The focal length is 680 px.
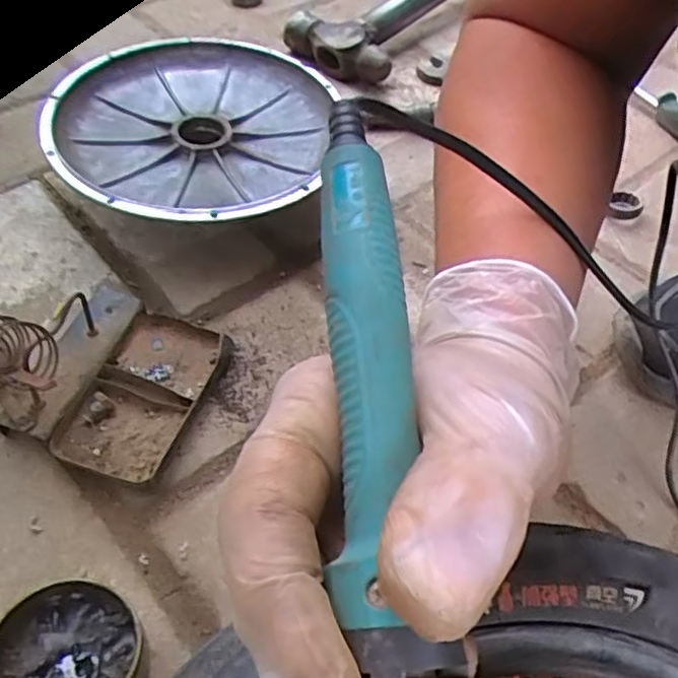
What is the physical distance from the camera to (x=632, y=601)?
0.264 metres

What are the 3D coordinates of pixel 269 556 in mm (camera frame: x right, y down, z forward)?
(-13, 42, 130)

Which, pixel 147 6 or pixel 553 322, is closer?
pixel 553 322

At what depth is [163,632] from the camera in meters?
0.328

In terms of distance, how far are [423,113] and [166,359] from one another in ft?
1.059

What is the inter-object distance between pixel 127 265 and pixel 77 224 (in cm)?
5.9

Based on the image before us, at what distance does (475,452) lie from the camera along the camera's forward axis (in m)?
0.132

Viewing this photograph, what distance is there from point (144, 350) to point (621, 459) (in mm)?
301

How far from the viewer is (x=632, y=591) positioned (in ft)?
0.871

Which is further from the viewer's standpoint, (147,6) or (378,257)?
(147,6)

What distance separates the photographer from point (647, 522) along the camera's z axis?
38.5 centimetres

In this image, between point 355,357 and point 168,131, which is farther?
point 168,131

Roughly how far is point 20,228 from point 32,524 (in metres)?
0.228

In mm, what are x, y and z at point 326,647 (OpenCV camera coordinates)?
(-2, 55, 120)

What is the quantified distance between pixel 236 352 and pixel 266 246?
0.103 metres

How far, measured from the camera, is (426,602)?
0.369 feet

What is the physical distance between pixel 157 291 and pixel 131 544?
17.5 cm

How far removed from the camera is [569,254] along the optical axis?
25.3cm

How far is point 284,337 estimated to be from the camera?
0.449 m

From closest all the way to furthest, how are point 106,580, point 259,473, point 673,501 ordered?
point 259,473
point 106,580
point 673,501

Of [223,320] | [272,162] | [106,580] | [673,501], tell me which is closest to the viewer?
[106,580]

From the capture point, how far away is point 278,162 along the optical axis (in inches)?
19.67

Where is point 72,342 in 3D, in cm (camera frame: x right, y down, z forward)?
(-16.1, 0.2, 40.9)
